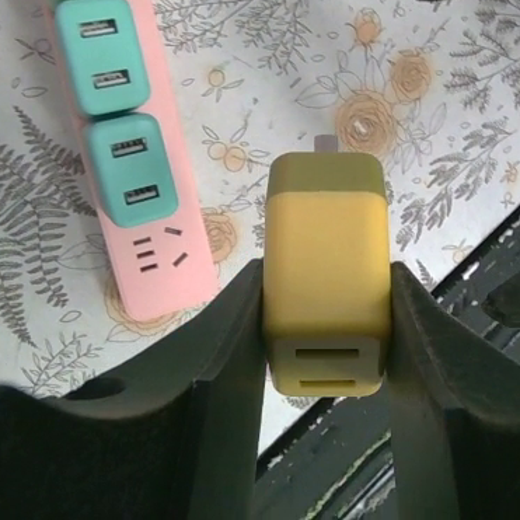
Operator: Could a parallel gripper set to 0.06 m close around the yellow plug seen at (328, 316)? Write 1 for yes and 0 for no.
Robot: 1
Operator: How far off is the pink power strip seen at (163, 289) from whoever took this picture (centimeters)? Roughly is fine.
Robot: Close to 27 cm.
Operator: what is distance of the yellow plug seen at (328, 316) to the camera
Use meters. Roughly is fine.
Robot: That's 0.12 m.
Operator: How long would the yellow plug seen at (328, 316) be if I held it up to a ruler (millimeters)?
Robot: Maybe 53 mm.
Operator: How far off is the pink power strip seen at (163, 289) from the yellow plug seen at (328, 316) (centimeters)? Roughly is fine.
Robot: It comes to 18 cm.
